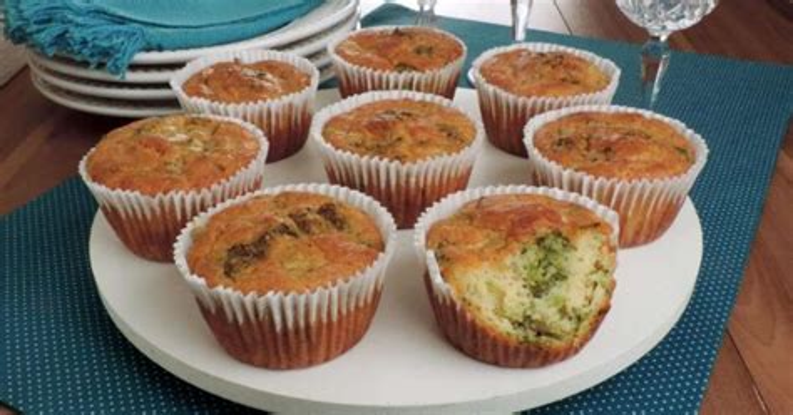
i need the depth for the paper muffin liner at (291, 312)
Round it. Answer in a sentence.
The paper muffin liner at (291, 312) sits about 0.52 m away.
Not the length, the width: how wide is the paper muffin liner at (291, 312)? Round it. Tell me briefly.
Maybe 0.07 m.
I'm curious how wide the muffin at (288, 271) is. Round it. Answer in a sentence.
It measures about 0.07 m.
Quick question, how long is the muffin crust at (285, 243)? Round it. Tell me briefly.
Around 0.07 m, longest side.
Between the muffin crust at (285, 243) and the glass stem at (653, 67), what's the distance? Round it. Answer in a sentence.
The distance is about 0.28 m.
